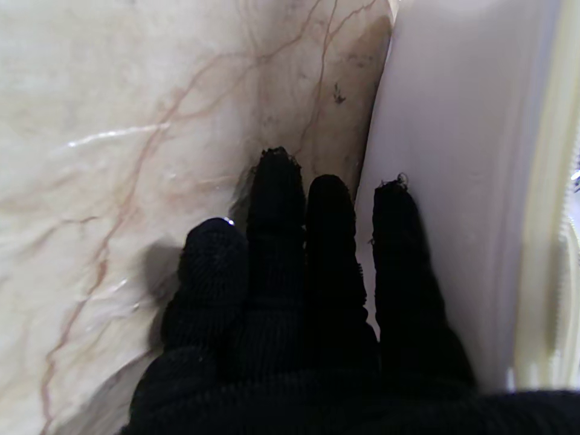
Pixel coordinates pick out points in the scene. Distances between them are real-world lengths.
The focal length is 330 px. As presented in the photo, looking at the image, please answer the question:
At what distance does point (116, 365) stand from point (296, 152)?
10.0 centimetres

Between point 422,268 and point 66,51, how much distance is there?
0.342 feet

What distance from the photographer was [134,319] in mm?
104

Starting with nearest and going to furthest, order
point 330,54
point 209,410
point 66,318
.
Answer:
point 209,410 < point 66,318 < point 330,54

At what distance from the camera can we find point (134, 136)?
90 mm

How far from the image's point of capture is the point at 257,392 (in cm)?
7.0

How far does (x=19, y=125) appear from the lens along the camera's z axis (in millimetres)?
71

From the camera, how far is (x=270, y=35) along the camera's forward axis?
0.382 ft

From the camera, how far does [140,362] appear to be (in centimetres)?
11.0

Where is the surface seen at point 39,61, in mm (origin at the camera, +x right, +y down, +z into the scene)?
(-50, -31, 70)

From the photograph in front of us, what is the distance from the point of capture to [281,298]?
9.5 cm

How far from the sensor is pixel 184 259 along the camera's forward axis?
0.308 ft

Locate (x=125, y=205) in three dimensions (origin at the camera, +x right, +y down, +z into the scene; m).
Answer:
(-0.043, -0.003, 0.093)

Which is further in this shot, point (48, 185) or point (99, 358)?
point (99, 358)

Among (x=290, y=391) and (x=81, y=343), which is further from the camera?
(x=81, y=343)

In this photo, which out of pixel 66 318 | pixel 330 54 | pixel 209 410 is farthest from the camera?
pixel 330 54

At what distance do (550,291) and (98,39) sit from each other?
0.12 m

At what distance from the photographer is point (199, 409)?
0.224 feet

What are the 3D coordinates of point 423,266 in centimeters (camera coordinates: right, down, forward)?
(4.2, 1.5, 9.9)

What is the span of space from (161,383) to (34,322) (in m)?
0.03

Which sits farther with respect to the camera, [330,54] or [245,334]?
[330,54]

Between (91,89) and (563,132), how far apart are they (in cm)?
10.6

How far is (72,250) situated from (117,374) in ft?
0.14
